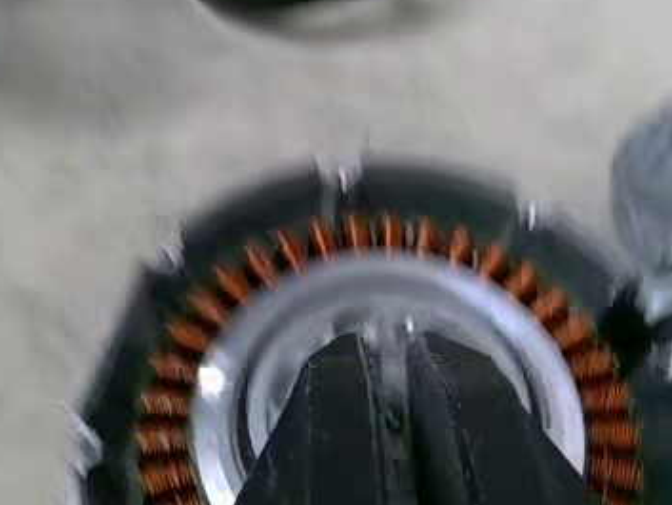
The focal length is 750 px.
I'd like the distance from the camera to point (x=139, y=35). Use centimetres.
It's 18 cm away.

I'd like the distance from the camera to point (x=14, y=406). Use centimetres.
It's 12 cm away.

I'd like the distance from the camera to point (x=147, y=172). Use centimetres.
It's 16 cm away.

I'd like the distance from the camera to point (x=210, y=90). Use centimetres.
It's 17 cm away.

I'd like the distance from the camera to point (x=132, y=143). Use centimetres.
It's 16 cm away.

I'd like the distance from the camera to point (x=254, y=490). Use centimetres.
It's 7 cm away.

